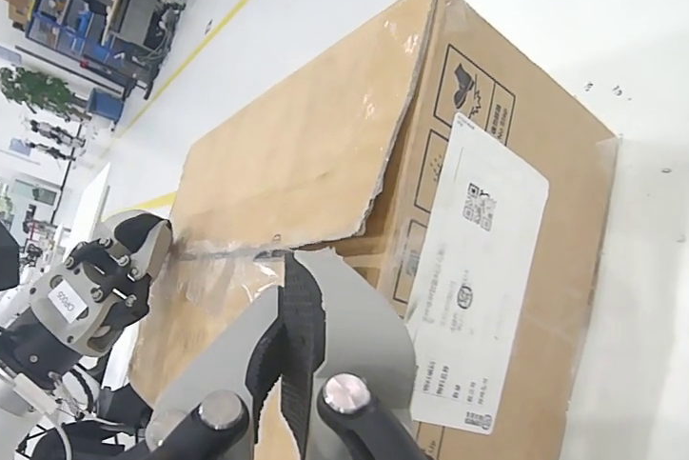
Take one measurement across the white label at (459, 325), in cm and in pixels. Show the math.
Real span ~ 12.6 cm
Endpoints: (436, 424), (503, 145)
Apparent span = sqrt((503 - 436)**2 + (424 - 145)**2) = 287 px
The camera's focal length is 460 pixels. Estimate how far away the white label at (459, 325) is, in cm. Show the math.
Depth = focal length * real span / apparent span = 460 * 12.6 / 287 = 20.2 cm
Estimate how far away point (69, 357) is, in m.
0.344
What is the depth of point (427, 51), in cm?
17.4
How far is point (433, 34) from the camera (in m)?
0.173
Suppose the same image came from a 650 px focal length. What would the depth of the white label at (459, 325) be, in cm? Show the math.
Depth = focal length * real span / apparent span = 650 * 12.6 / 287 = 28.5 cm
